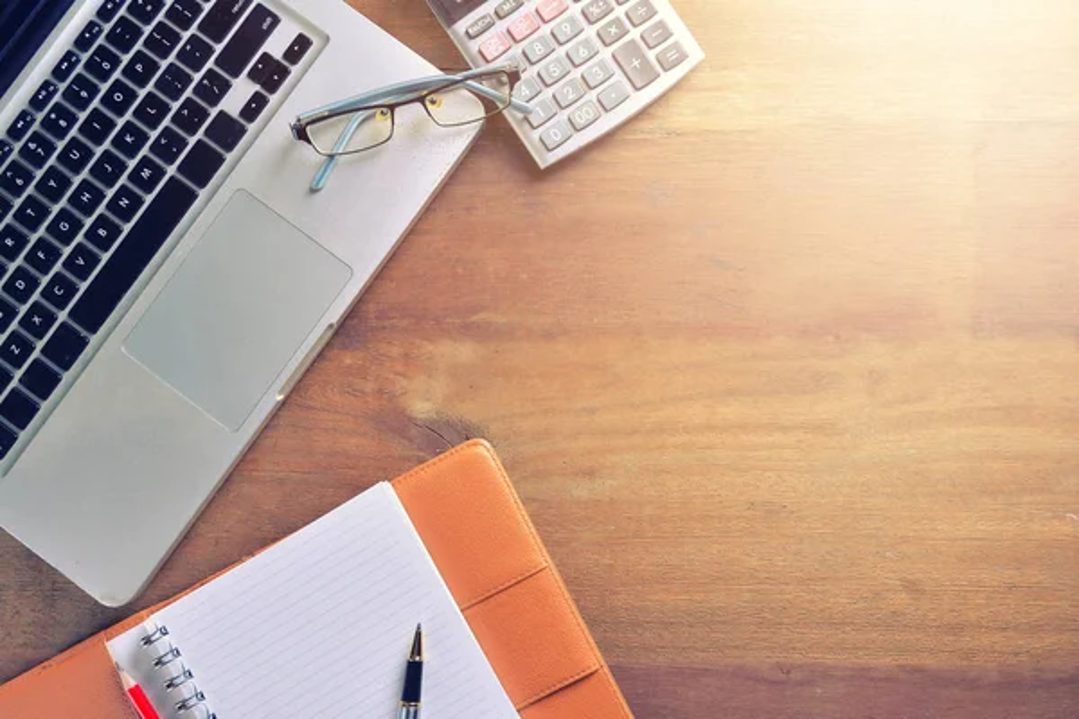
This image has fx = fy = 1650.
how far away is the eyeglasses from the camera in this shot
A) 44.0 cm
B) 93.2 cm
Answer: B
Work out how long the eyeglasses is.
A) 13.0 cm
B) 6.2 cm
C) 3.0 cm
Answer: A
Say how far the eyeglass frame at (398, 101) is from the eyeglasses at (389, 99).
Answer: 0.5 cm
